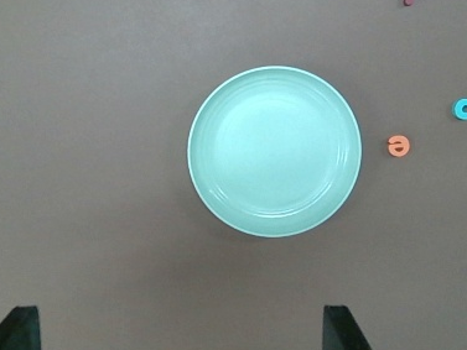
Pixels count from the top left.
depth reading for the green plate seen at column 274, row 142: 565 mm
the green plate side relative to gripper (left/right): Right
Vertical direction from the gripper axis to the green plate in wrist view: Up
